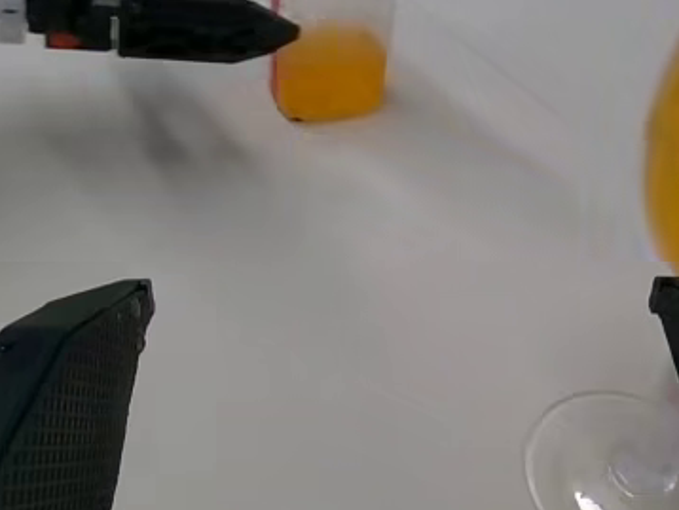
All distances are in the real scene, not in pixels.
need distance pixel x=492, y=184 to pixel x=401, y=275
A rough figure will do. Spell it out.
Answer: seventy-nine millimetres
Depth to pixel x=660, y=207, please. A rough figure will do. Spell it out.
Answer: one hundred sixty millimetres
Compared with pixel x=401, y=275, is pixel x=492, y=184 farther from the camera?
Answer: yes
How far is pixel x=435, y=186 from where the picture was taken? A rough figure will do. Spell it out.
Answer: three hundred thirty-nine millimetres
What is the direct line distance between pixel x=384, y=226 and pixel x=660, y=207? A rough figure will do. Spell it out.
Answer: one hundred sixty-four millimetres
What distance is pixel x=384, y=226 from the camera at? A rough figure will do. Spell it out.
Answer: three hundred sixteen millimetres
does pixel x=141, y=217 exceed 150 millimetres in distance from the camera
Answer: yes
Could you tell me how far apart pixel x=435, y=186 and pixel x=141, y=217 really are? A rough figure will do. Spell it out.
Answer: one hundred thirty millimetres
